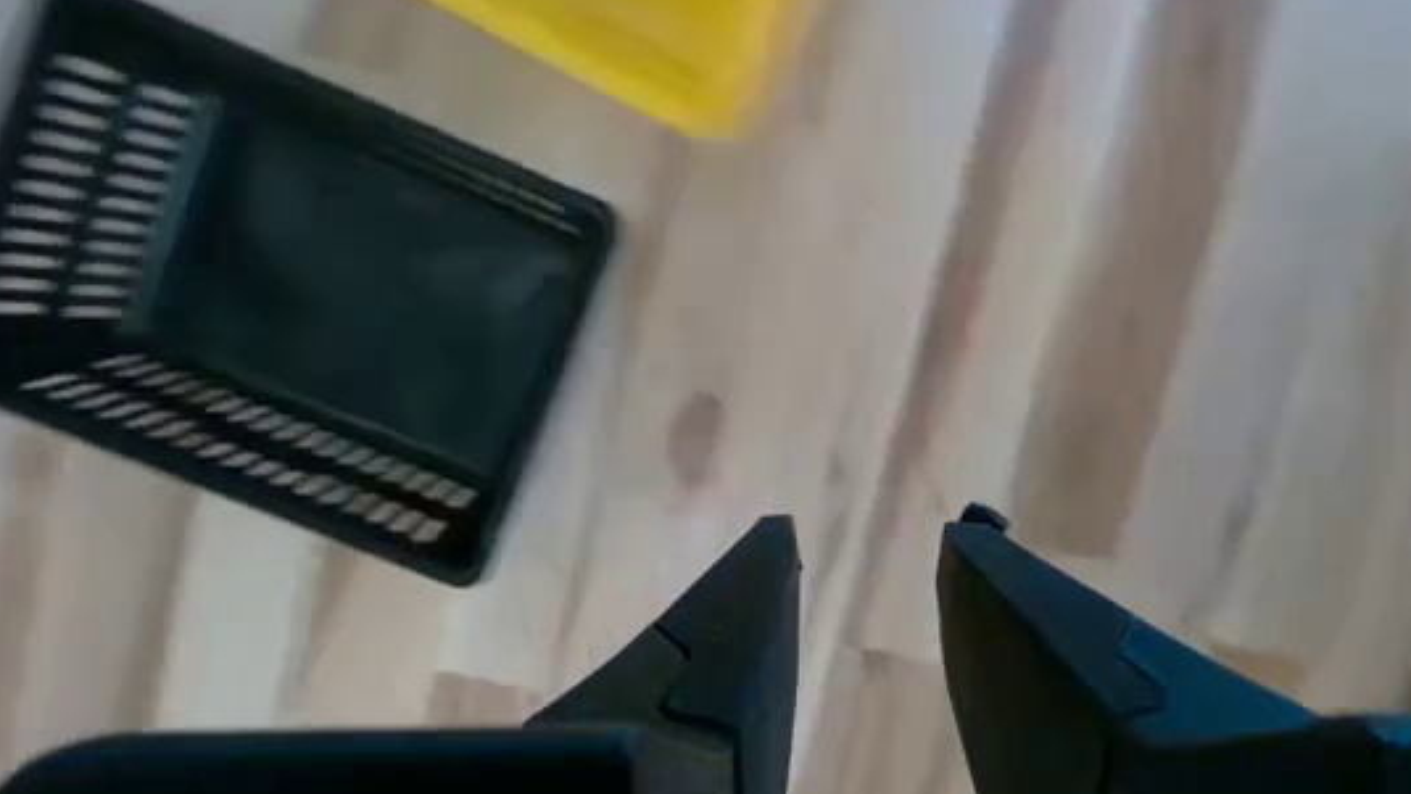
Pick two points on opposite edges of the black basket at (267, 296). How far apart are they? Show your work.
Actual size ~ 10.9 cm
Edges: (187, 477), (340, 90)
Size in the image = sqrt((340 - 187)**2 + (477 - 90)**2) = 416 px
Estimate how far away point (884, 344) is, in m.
0.28
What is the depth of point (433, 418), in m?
0.28
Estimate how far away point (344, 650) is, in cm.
28.8
